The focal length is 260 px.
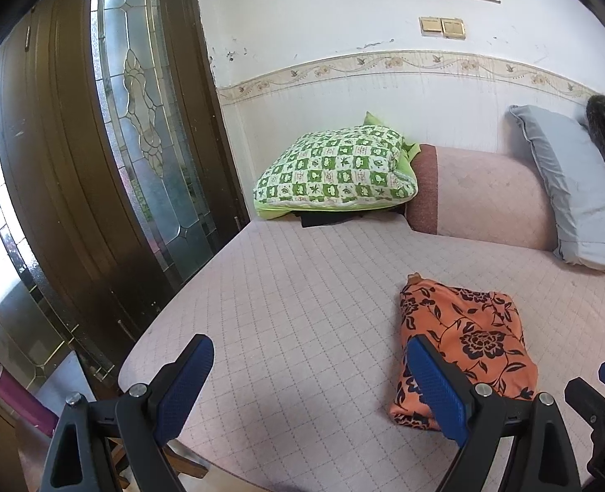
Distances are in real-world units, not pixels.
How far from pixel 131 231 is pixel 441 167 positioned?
1092mm

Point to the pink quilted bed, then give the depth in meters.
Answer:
(309, 305), 0.520 meters

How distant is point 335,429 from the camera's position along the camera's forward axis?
0.941ft

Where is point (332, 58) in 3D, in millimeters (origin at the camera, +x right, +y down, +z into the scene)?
(120, -787, 851)

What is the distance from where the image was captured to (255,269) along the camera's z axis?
2.182 ft

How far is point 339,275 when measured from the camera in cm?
58.9

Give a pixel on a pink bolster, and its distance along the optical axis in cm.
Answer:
(479, 193), 61.3 cm

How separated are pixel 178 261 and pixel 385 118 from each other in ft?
3.454

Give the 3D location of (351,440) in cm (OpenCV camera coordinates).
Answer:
(6.6, 26.2, 26.8)

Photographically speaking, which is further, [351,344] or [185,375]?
[351,344]

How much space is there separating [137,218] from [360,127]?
2.912ft

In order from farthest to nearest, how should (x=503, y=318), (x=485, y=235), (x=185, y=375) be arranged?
(x=485, y=235), (x=503, y=318), (x=185, y=375)

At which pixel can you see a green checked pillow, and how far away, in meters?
[338, 168], 0.669 meters

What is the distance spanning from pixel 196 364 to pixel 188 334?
0.478 meters

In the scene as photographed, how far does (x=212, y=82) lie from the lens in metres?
1.004

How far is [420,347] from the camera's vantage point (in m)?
0.095

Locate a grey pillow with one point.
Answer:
[575,189]

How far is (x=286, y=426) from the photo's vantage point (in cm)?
30.1

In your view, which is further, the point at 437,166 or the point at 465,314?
the point at 437,166

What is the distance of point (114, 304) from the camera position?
0.734m

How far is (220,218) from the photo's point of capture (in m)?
1.226
